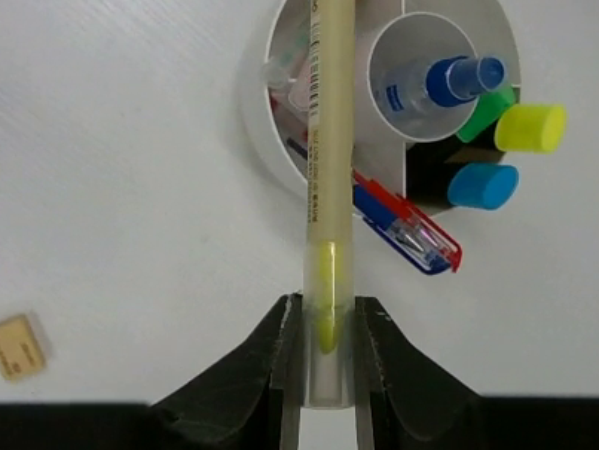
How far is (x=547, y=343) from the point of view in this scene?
460 mm

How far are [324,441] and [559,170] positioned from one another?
271 mm

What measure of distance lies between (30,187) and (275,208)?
14.6cm

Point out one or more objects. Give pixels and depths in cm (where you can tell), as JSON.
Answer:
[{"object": "round white container", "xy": [287, 129]}, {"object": "pale yellow pencil", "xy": [329, 92], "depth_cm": 15.4}, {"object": "clear blue-capped marker", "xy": [448, 82]}]

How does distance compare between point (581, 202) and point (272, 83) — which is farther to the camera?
point (581, 202)

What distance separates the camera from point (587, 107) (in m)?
0.446

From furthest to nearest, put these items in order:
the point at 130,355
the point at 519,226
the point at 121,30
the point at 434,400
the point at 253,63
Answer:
the point at 519,226, the point at 130,355, the point at 121,30, the point at 253,63, the point at 434,400

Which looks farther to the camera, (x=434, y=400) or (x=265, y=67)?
(x=265, y=67)

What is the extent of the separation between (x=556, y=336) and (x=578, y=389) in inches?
2.16

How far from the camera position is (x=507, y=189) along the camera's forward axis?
28.2cm

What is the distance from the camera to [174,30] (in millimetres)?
356

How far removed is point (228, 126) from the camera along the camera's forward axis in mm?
371

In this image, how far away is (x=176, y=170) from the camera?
0.365 m

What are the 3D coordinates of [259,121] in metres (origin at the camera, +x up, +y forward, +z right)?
(0.055, 0.311, -0.021)

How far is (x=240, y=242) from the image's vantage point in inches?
15.02

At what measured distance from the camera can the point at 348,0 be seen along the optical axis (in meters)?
0.154

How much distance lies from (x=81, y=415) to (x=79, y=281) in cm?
34.4

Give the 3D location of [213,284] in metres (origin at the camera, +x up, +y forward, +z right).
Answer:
(-0.038, 0.380, -0.055)
